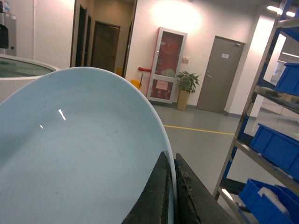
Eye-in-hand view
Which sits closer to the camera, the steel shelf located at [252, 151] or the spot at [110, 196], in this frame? spot at [110, 196]
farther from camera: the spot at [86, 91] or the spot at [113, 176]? spot at [86, 91]
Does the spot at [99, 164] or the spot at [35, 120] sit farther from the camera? spot at [35, 120]
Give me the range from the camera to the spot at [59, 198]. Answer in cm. 11.9
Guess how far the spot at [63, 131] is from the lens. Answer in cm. 14.4
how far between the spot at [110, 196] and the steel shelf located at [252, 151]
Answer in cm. 135.5
